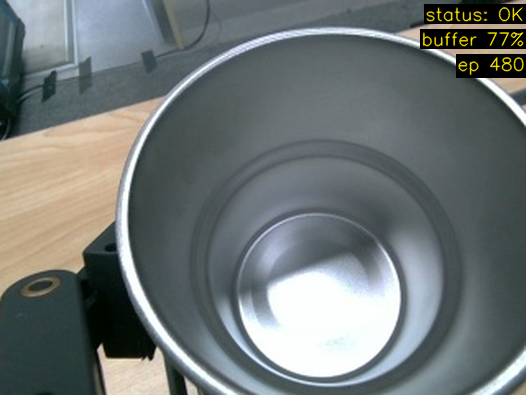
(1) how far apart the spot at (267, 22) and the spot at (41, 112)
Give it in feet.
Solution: About 3.1 feet
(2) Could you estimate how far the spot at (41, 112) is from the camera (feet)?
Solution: About 4.4 feet
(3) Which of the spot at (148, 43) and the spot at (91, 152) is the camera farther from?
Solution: The spot at (148, 43)
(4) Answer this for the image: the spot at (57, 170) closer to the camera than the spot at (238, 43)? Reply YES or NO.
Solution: YES
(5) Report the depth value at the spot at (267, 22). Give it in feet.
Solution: About 5.0 feet
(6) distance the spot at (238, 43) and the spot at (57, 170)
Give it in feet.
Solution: About 4.4 feet
